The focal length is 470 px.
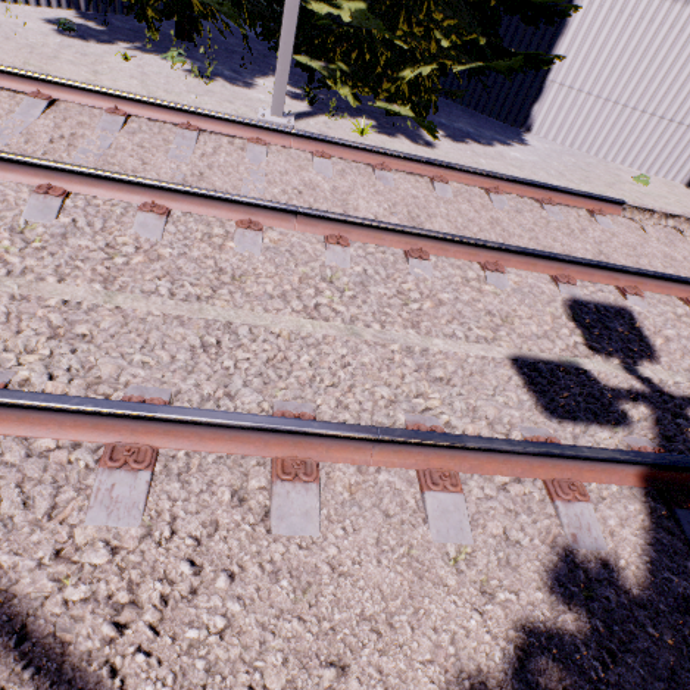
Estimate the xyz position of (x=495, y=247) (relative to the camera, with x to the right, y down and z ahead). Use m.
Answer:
(1.41, -0.91, 4.61)

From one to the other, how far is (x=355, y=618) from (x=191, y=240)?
120 inches

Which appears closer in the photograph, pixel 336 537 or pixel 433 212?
pixel 336 537

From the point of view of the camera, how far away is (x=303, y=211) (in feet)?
13.6

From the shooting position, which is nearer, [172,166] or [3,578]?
[3,578]

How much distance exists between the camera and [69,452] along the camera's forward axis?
6.91 feet

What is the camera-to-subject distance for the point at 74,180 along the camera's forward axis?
12.4ft

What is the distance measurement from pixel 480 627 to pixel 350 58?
358 inches

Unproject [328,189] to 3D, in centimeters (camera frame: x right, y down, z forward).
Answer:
(-19, -169, 524)

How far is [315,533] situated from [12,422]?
58.2 inches

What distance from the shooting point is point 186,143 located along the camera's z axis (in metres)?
5.22

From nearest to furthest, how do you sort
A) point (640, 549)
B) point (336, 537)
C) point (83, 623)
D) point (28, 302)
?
point (83, 623)
point (336, 537)
point (640, 549)
point (28, 302)

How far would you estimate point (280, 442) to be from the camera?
2346 mm

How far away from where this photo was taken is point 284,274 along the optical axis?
3842 millimetres

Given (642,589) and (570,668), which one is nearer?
(570,668)

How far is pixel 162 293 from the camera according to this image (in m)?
3.35

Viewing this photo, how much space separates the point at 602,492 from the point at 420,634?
4.96 ft

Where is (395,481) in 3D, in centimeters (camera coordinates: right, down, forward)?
(26, 73, 246)

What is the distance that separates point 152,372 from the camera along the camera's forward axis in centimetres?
262

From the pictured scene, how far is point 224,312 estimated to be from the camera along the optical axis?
3.44 meters

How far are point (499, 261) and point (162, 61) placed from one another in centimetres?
694

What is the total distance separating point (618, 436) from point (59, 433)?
3.35m

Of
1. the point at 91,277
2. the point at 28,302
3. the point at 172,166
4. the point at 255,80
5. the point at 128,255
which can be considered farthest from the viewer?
the point at 255,80
